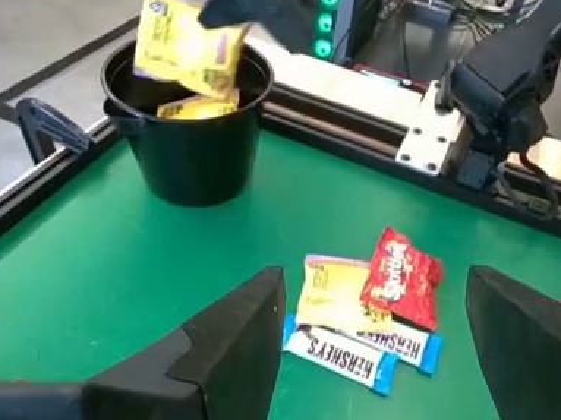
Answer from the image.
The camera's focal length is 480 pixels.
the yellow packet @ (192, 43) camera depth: 14.6 inches
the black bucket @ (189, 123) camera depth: 15.2 inches
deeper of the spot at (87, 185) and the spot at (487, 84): the spot at (87, 185)
